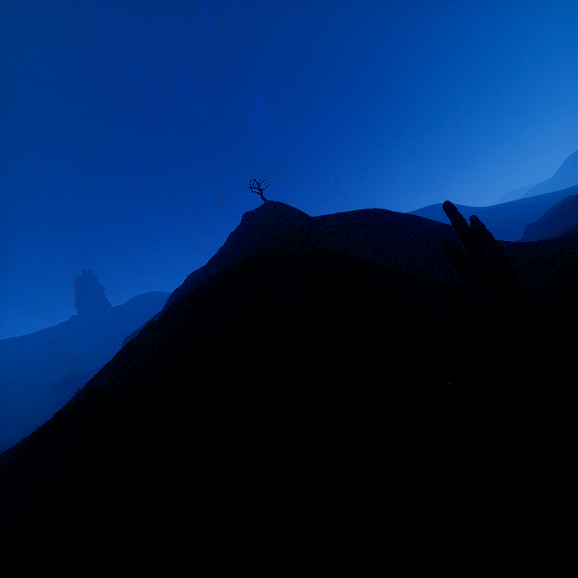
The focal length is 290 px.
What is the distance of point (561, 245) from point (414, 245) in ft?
31.5

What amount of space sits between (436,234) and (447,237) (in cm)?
174

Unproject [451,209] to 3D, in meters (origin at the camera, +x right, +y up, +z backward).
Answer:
(5.59, 2.72, -9.96)

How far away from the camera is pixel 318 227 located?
82.9 ft

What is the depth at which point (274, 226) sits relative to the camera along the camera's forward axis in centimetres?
3250

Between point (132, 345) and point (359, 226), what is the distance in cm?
2205

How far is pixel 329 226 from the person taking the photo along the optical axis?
25922 mm

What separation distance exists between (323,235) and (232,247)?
16.1m

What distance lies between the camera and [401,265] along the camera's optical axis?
18.6 m

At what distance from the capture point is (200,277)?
36.7 m

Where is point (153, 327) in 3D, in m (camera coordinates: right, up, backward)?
(-7.96, -2.25, -16.92)

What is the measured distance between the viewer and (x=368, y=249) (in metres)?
25.3

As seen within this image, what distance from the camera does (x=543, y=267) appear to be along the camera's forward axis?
15484 millimetres

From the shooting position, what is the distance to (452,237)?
24844mm

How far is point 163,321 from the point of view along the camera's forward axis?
48.9 ft

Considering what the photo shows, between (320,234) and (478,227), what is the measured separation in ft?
46.9

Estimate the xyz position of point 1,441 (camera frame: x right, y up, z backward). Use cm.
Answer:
(-6874, -3637, -6906)
